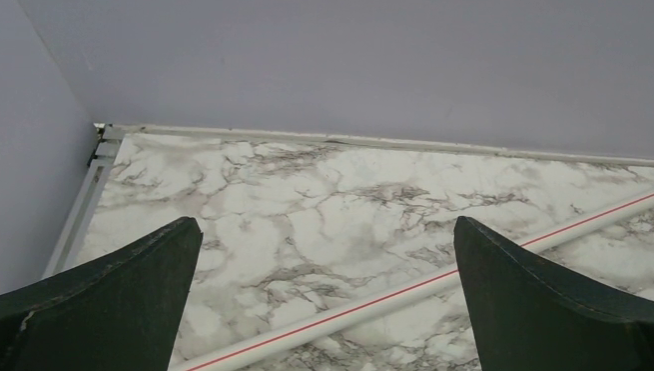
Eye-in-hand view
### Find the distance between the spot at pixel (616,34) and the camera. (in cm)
46.7 cm

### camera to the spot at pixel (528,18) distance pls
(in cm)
45.7 cm

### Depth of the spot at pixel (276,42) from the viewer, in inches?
20.2 in

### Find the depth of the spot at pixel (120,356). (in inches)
3.9 in

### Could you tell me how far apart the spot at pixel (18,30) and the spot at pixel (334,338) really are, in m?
0.497 m

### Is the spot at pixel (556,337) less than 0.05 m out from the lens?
Nope

